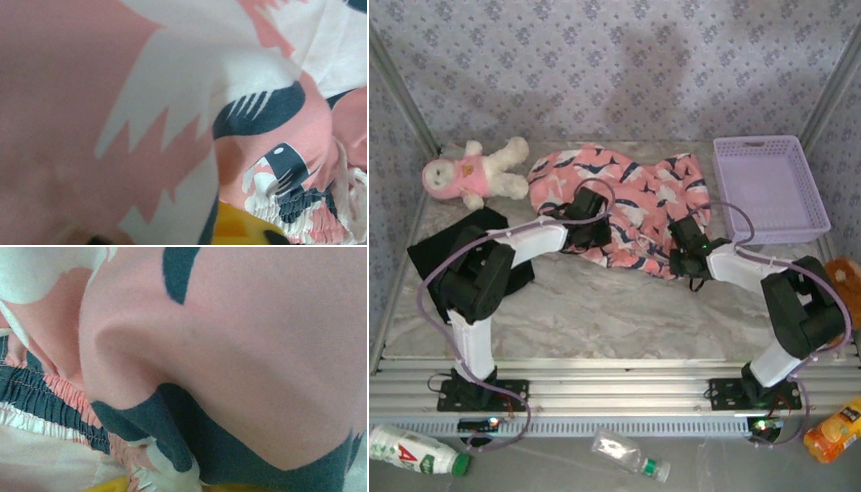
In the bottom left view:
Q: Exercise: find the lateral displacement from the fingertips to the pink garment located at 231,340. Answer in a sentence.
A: Measured left/right from the fingertips, the pink garment located at 231,340 sits 1.2 centimeters to the right.
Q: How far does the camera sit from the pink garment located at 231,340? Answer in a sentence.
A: Seen from the camera, the pink garment located at 231,340 lies at a depth of 5.0 centimeters.
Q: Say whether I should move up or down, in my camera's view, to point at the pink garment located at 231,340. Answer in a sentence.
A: For pointing at the pink garment located at 231,340, the required shift in the wrist image is up.
